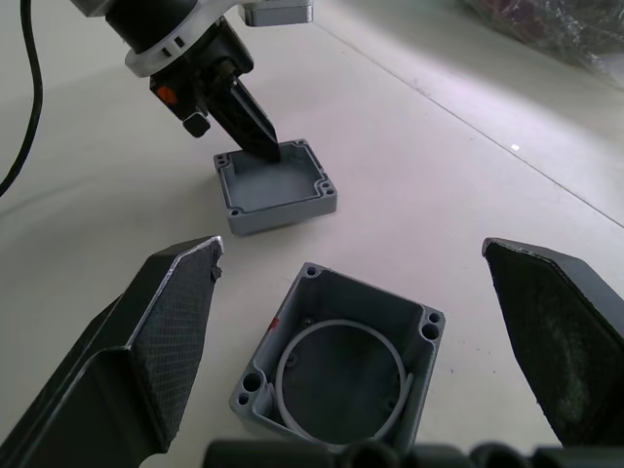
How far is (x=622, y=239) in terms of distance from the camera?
9.92 inches

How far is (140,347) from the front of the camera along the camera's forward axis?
2.44 inches

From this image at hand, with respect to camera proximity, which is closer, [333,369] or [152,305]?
[152,305]

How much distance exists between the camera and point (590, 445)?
0.062 metres

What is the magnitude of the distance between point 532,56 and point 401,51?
5.60 inches

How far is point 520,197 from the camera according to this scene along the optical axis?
11.02 inches

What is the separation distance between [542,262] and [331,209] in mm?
172

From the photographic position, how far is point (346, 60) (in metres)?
0.411

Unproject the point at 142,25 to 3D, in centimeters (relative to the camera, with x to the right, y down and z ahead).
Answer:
(-8.6, -10.5, 19.3)

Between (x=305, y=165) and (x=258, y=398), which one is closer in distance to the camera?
(x=258, y=398)

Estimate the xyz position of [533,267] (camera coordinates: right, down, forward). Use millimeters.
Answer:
(46, 8, 79)

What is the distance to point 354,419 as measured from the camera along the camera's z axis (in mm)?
165

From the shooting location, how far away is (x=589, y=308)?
0.211 feet

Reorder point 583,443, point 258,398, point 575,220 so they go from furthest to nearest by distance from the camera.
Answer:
point 575,220 > point 258,398 > point 583,443

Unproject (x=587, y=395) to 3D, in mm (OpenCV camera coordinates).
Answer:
(46, 27, 63)

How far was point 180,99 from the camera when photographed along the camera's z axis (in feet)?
0.760

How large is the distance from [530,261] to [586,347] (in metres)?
0.021

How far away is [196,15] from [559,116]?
322mm

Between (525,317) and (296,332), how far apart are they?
0.120 meters

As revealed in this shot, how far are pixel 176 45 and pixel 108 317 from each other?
17.9 cm

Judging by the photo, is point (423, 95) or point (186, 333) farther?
point (423, 95)

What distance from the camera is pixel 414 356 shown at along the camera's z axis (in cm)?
16.0

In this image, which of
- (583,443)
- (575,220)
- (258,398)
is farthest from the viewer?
(575,220)
